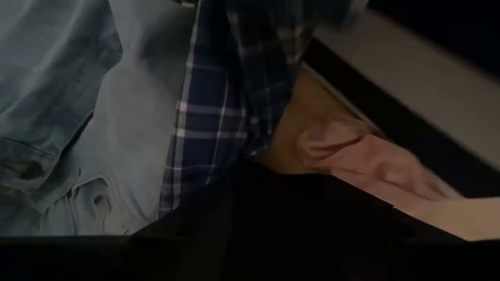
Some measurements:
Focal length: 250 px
Prompt: With the camera turning leftward, would whatever is at the centre of the current view leave the shot later or earlier than the pink garment at (342, 151)?
Response: later

Prompt: To spot the pink garment at (342, 151) near the beginning of an edge-to-edge sweep of the photo, should the sweep begin at the right or left edge?
Response: right

